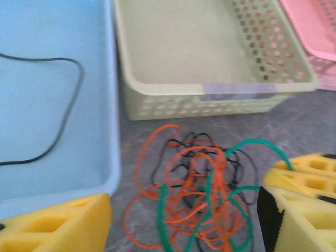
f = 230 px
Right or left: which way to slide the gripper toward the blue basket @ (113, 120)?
left

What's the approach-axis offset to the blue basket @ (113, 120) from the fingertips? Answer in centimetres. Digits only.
6.8

